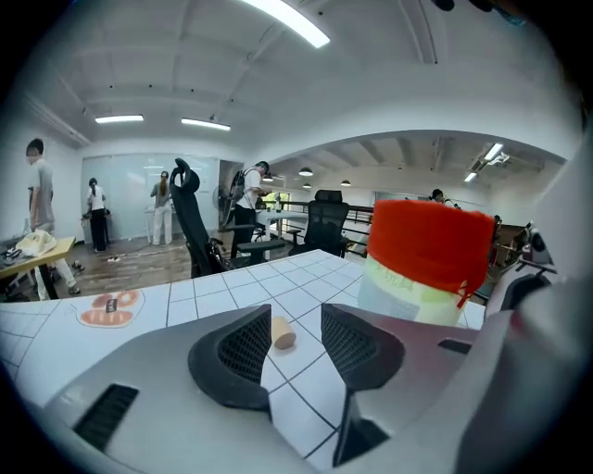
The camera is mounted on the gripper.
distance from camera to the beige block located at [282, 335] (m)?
The beige block located at [282, 335] sits about 0.143 m away.
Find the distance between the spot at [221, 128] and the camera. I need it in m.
It's 2.742 m away.
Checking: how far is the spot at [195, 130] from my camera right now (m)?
Maybe 3.015 m.
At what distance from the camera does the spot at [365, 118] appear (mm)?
1701 mm.
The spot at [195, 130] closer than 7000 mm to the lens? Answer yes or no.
yes
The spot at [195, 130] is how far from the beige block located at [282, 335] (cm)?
That's roughly 534.4 cm.
